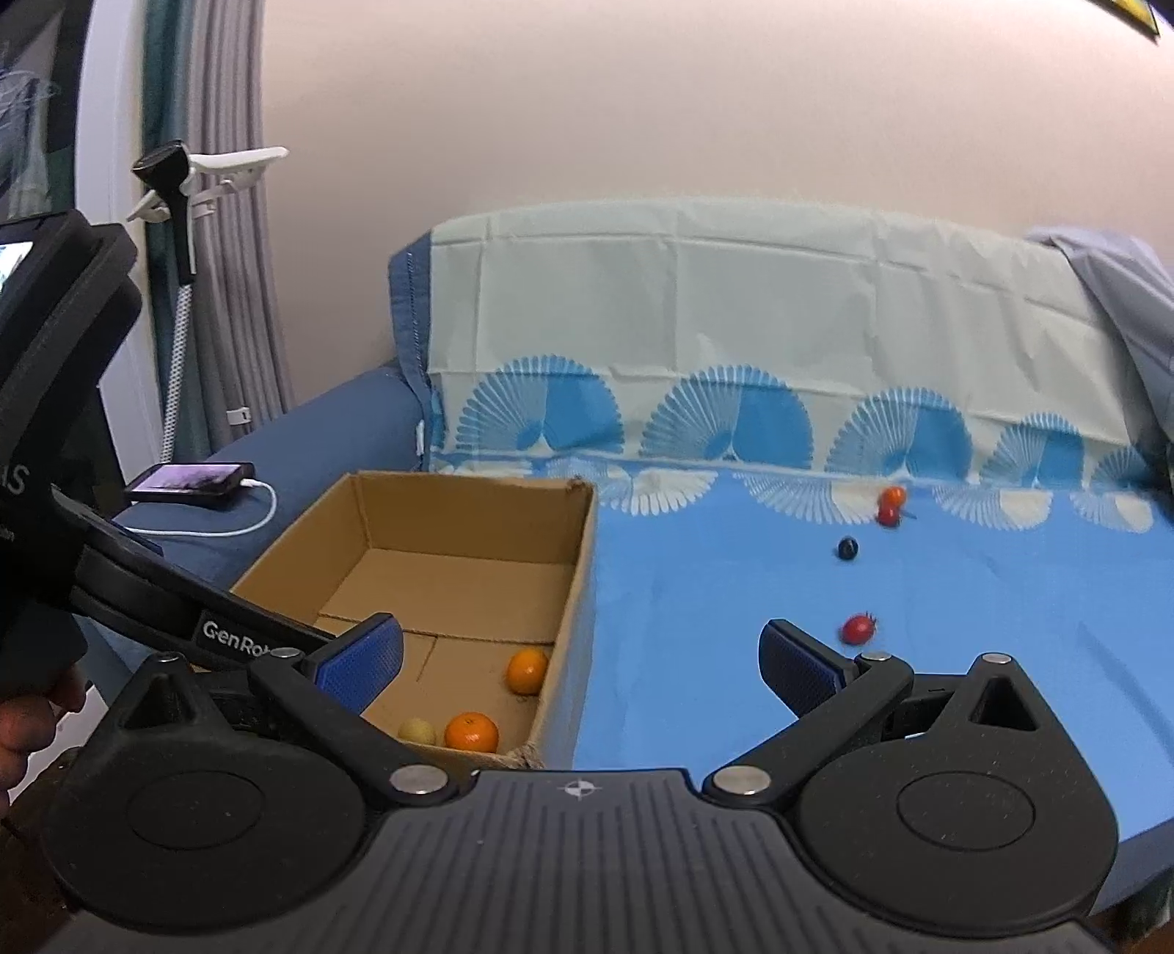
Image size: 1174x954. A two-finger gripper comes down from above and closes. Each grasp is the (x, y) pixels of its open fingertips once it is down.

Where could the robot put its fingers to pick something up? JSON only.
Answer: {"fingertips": [[834, 625], [881, 639]]}

